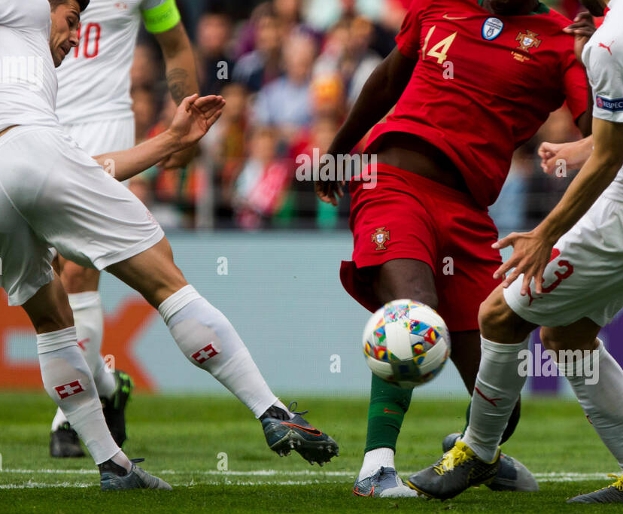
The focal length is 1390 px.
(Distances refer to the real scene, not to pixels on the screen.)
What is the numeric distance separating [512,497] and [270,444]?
1161 millimetres

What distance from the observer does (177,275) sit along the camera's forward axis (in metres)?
5.85

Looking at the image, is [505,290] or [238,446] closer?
[505,290]

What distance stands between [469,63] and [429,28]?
0.91 ft

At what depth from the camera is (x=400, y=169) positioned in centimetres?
628

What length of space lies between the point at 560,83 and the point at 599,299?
1209 mm

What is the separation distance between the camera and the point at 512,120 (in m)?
6.30

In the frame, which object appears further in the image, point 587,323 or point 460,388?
point 460,388

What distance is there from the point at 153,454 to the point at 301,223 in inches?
186

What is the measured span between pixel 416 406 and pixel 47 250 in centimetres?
589

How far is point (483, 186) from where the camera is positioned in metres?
6.28

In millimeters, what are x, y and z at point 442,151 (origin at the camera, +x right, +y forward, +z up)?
(584, 6211, 471)

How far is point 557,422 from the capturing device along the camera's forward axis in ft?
32.8

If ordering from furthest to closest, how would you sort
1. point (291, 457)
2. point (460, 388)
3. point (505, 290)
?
point (460, 388)
point (291, 457)
point (505, 290)

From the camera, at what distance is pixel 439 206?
20.4 ft

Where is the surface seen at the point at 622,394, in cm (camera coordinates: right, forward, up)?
(127, 571, -56)

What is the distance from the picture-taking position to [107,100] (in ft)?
26.3

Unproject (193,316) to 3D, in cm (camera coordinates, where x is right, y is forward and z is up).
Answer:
(-49, 577, -24)

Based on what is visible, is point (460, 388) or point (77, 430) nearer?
point (77, 430)

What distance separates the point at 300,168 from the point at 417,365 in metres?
6.91

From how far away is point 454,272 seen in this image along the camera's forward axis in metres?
6.31

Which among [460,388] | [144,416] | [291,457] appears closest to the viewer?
[291,457]

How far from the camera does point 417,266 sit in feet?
19.4
